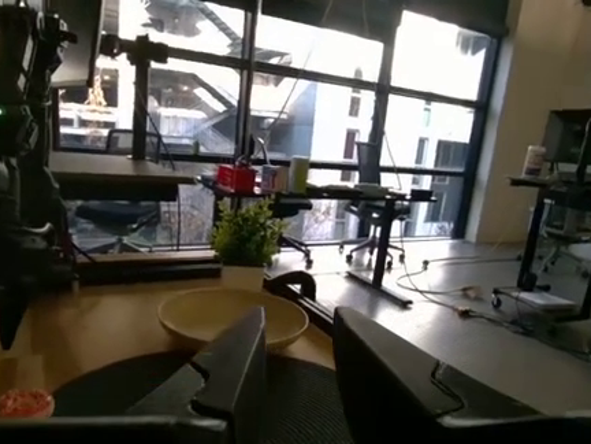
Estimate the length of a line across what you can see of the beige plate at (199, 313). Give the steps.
True size: about 19.3 cm
Edge pixels: (159, 316), (308, 319)
Size in pixels = sqrt((308 - 159)^2 + (319 - 316)^2) = 149 px
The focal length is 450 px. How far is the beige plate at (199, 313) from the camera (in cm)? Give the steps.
Distance = focal length * true size / size in pixels = 450 * 19.3 / 149 = 58.3 cm
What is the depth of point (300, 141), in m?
3.886
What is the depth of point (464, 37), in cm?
439.9
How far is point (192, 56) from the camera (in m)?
3.372
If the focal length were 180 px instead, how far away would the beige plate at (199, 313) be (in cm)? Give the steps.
Distance = focal length * true size / size in pixels = 180 * 19.3 / 149 = 23.3 cm
